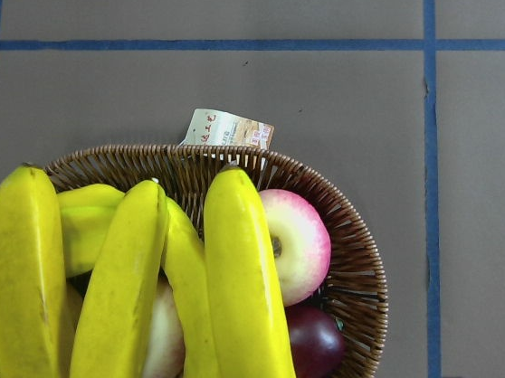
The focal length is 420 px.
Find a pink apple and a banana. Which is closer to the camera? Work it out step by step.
Pink apple: pixel (301, 241), depth ≈ 27.4 cm
Banana: pixel (245, 300), depth ≈ 22.9 cm
Compare the depths: 22.9 < 27.4
Closer to the camera: banana
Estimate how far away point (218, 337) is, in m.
0.232
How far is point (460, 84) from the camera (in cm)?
35.8
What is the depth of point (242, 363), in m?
0.225
